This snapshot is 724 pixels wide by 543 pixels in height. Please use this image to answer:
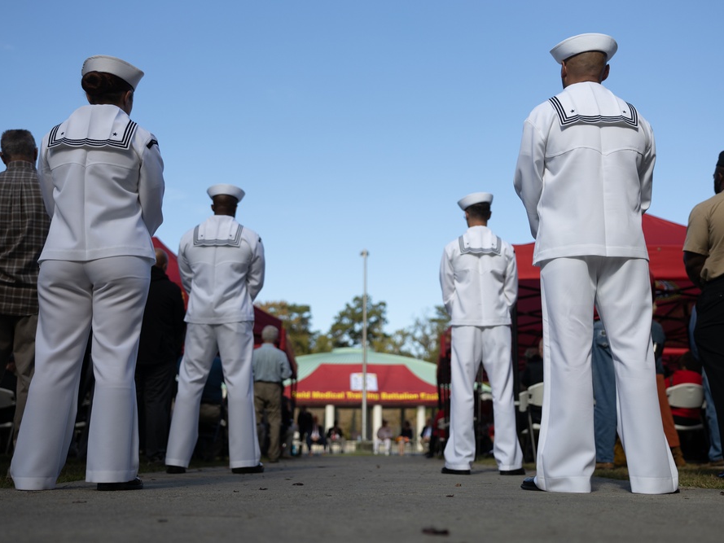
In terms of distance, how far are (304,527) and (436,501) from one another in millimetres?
1006

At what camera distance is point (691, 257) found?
565 centimetres

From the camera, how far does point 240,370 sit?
691 cm

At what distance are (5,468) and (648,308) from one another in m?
5.14

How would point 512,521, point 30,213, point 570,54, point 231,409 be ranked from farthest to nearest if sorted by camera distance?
1. point 231,409
2. point 30,213
3. point 570,54
4. point 512,521

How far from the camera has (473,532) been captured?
92.0 inches

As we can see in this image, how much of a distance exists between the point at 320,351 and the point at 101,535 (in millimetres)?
61714

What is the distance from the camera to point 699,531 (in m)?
2.44

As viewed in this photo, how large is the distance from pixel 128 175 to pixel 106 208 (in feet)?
0.76

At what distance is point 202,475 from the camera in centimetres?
620

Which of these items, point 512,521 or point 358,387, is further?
point 358,387

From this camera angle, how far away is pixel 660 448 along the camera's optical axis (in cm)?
399

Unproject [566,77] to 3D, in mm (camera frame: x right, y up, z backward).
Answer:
(1192, 1130, -4624)

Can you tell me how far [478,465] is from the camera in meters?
9.73

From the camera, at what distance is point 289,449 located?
16889 mm

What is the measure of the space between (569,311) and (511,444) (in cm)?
308

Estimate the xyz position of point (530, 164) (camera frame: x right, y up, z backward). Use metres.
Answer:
(0.95, 0.61, -4.47)

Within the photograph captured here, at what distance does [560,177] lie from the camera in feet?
14.2

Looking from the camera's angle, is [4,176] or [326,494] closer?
[326,494]

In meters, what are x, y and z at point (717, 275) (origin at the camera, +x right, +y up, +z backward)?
(2.44, -0.03, -5.44)

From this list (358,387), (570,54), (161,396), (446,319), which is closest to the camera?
(570,54)

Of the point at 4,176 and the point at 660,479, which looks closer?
the point at 660,479

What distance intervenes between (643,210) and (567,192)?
56 cm
